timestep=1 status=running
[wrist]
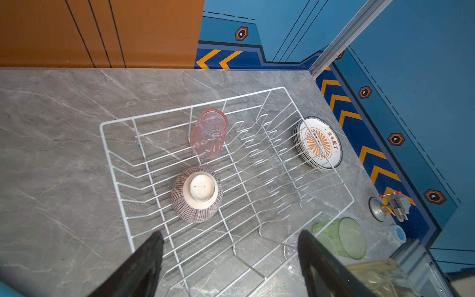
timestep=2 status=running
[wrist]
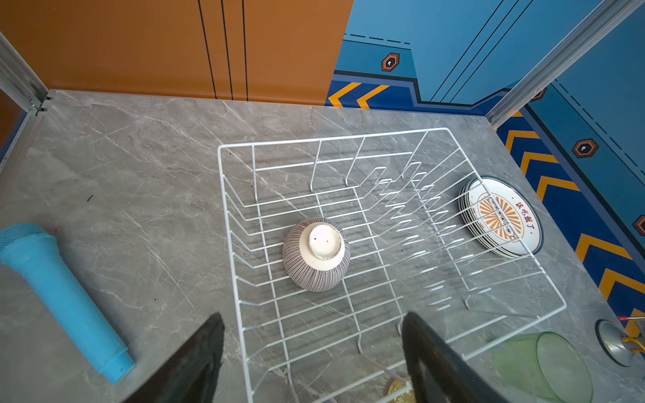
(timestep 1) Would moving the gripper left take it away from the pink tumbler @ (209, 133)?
nope
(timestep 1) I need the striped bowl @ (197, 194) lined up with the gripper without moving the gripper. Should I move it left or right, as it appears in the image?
right
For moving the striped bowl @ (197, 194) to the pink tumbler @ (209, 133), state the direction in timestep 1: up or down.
up
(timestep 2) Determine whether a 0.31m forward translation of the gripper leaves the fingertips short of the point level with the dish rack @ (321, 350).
nope
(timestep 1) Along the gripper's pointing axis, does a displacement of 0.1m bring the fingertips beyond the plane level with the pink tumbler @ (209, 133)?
nope
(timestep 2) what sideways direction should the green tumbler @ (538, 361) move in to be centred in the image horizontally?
left
